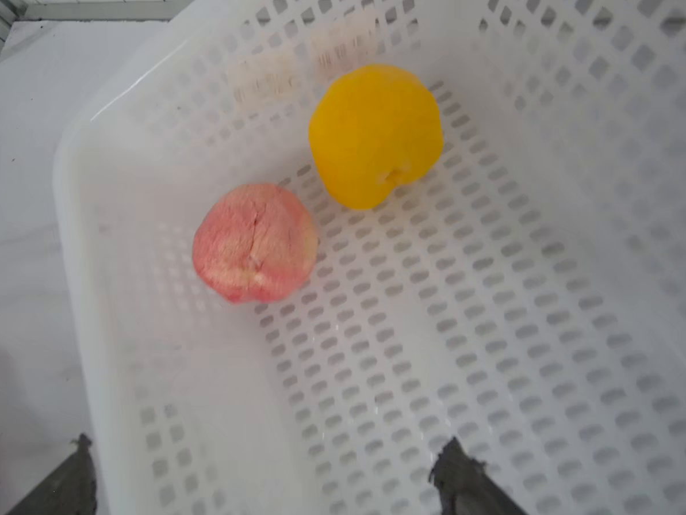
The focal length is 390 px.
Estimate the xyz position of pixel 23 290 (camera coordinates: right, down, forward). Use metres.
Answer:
(-0.288, 0.028, 0.299)

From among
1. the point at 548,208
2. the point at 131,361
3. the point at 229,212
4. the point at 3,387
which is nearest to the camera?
the point at 131,361

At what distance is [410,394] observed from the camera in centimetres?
22.7

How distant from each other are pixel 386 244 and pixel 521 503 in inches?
5.43

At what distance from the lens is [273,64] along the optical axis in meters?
0.223

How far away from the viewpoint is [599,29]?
194mm

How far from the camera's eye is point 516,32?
225 millimetres

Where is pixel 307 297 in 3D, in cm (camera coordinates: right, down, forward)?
(-2.5, 2.4, 25.0)

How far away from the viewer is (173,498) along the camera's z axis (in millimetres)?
159

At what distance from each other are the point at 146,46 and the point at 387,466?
0.252m

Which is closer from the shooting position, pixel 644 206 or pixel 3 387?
pixel 644 206

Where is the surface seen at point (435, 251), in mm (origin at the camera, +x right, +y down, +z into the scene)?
(51, -3, 240)

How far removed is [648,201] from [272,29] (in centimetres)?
20.9

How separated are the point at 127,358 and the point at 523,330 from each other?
8.00 inches

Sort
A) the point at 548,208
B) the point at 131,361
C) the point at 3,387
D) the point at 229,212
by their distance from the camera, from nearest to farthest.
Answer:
the point at 131,361
the point at 229,212
the point at 548,208
the point at 3,387

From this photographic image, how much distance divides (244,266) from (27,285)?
9.73 inches

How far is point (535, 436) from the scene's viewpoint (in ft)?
0.702

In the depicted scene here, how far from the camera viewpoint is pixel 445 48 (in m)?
0.262

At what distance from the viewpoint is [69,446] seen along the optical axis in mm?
258

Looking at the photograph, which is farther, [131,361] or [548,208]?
[548,208]

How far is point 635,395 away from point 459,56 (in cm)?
19.6

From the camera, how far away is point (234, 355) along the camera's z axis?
24.4 cm

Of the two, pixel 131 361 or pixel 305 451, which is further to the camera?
pixel 305 451
